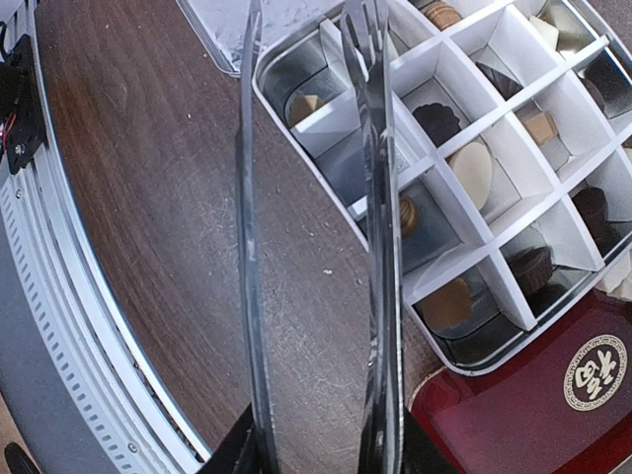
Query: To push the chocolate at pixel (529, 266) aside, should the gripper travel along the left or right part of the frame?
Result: Right.
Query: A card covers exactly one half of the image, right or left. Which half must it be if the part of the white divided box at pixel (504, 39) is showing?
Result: Left.
